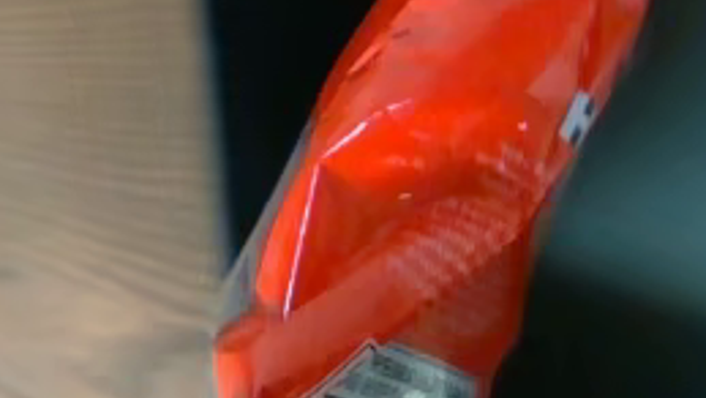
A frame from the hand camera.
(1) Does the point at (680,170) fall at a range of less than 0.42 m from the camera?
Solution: Yes
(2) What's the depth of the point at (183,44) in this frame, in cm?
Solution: 27.4
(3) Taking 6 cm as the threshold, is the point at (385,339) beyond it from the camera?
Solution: Yes
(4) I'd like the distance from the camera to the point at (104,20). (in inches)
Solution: 11.6
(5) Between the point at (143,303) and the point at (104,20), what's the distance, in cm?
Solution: 10.5
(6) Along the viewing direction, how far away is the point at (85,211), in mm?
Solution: 331
